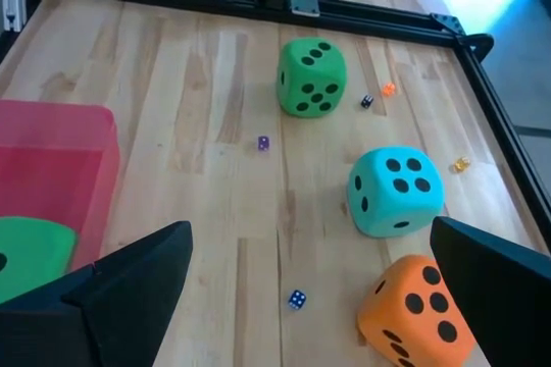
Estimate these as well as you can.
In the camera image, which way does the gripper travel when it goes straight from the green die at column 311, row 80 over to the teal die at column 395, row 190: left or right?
Right.
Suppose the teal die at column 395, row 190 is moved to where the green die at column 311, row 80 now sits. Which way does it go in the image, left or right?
Left.
